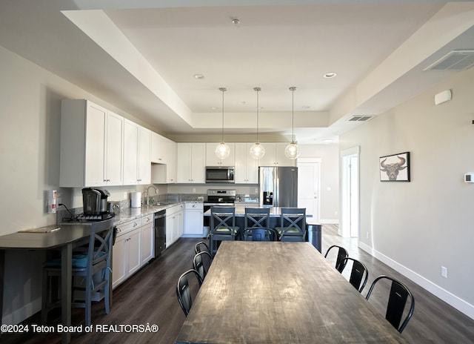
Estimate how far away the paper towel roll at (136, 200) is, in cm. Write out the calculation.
Opposite edges: (135, 191), (135, 208)
Physical span ≈ 30.6 cm
Span in pixels = 208 - 191 = 17 px
Focal length ≈ 250 px
Distance from the camera = focal length * physical span / span in pixels = 250 * 30.6 / 17 = 450.0 cm
